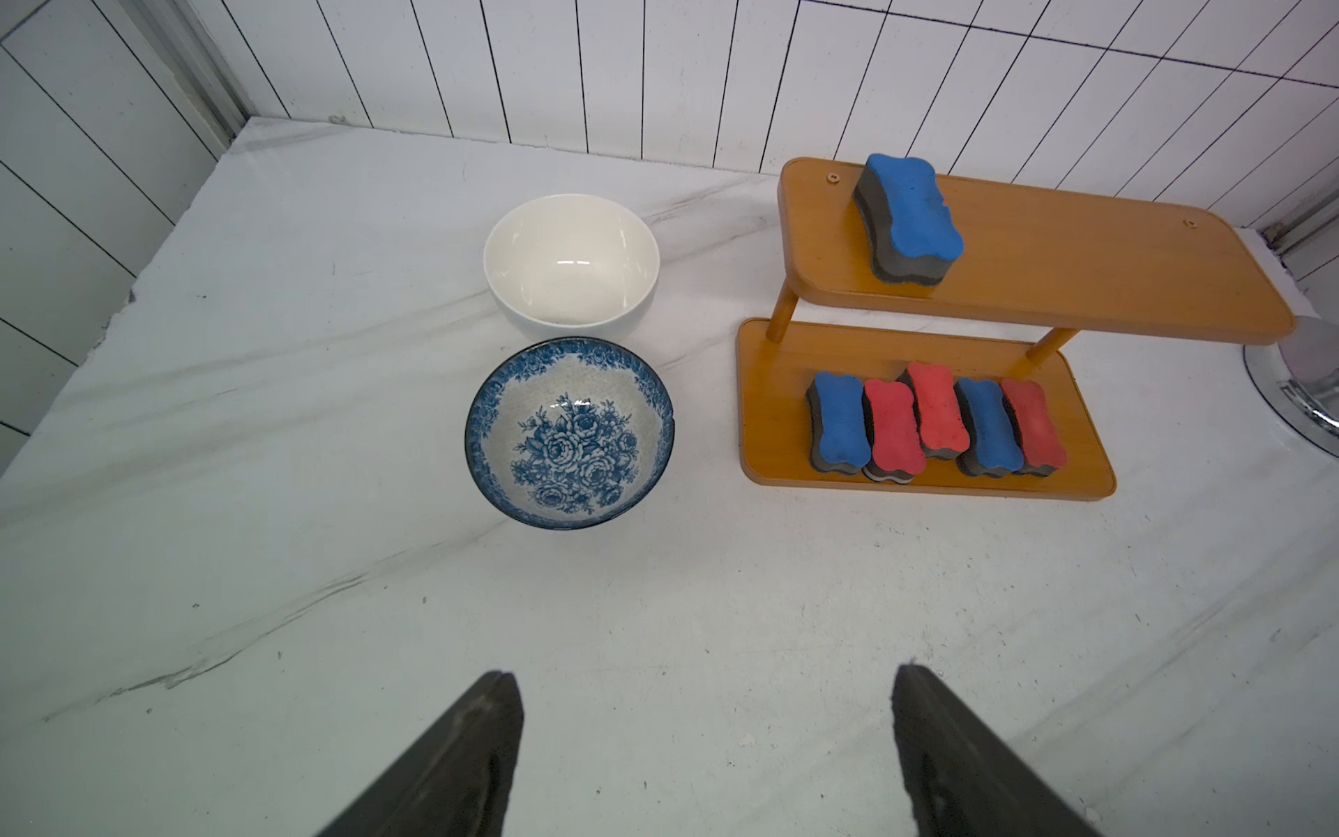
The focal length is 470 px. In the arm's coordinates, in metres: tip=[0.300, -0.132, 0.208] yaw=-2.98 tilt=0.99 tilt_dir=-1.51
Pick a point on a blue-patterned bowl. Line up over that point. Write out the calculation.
Blue-patterned bowl: at (570, 430)
Going straight down, the gripper lands at: (637, 696)
Offset right in the image ≈ -0.055 m
Offset up in the image ≈ 0.149 m
Image right, in the arm's axes = (cos(yaw), sin(yaw)) = (cos(-2.98), sin(-2.98)) = (-0.987, -0.161)
Image up, in the arm's axes = (-sin(yaw), cos(yaw)) = (0.161, -0.987)
Move = offset right * image right + offset up * image up = -0.055 * (-0.987, -0.161) + 0.149 * (0.161, -0.987) = (0.078, -0.138) m
Target = tip + move = (0.300, -0.132) + (0.078, -0.138) = (0.378, -0.270) m
Length of the move = sqrt(0.078^2 + (-0.138)^2) = 0.159 m
Lined up before moving (within 0.02 m)? 0.159 >= 0.02, so no
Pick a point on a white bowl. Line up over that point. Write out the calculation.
White bowl: at (570, 259)
Going straight down, the gripper lands at: (637, 696)
Offset right in the image ≈ -0.071 m
Offset up in the image ≈ 0.281 m
Image right, in the arm's axes = (cos(yaw), sin(yaw)) = (cos(-2.98), sin(-2.98)) = (-0.987, -0.161)
Image up, in the arm's axes = (-sin(yaw), cos(yaw)) = (0.161, -0.987)
Move = offset right * image right + offset up * image up = -0.071 * (-0.987, -0.161) + 0.281 * (0.161, -0.987) = (0.115, -0.266) m
Target = tip + move = (0.300, -0.132) + (0.115, -0.266) = (0.415, -0.398) m
Length of the move = sqrt(0.115^2 + (-0.266)^2) = 0.290 m
Lined up before moving (within 0.02 m)? 0.290 >= 0.02, so no
